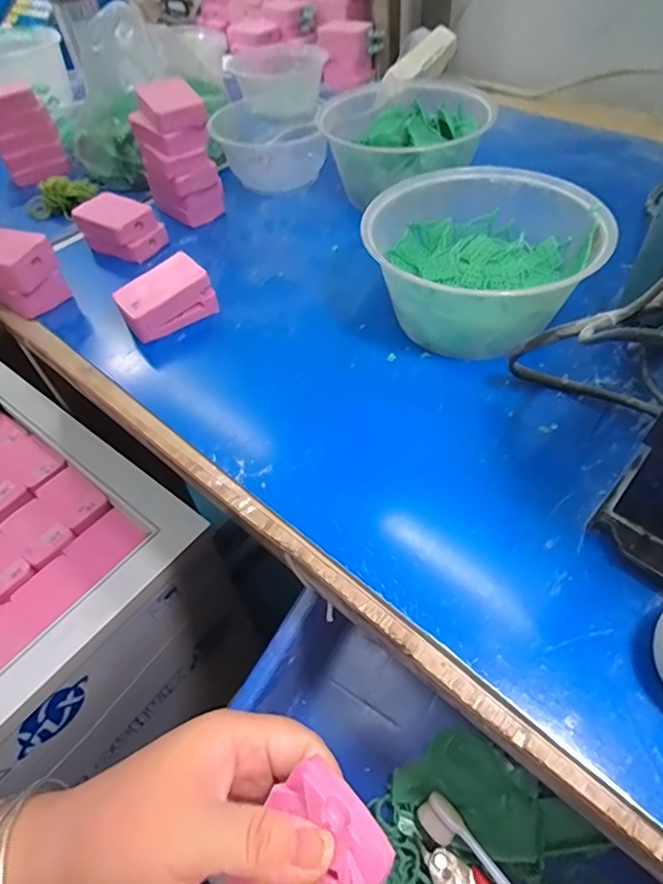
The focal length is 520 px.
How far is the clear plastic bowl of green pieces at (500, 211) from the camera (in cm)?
39.3
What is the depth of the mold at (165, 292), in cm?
43.0
